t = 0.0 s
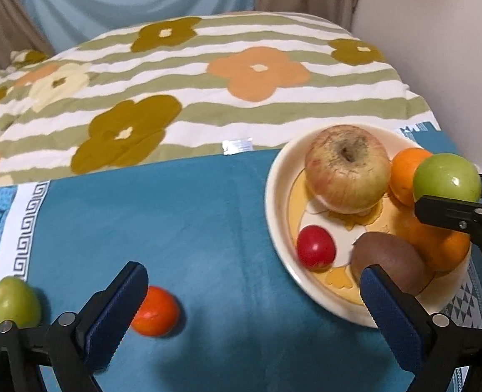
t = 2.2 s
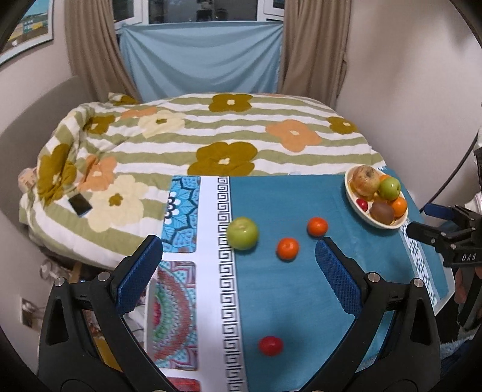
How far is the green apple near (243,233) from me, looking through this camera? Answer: roughly 27.0 cm
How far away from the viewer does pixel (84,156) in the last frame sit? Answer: roughly 64.1 cm
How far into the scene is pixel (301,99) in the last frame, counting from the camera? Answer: roughly 118.6 cm
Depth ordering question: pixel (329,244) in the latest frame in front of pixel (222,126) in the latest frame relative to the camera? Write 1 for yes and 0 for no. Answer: 1
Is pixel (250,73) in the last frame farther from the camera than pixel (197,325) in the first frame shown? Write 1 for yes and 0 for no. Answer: 1
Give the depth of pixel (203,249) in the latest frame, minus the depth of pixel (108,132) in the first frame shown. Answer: -26.5 cm
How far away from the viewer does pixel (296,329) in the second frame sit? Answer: roughly 20.3 cm
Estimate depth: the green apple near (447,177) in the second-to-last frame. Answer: roughly 12.2 cm
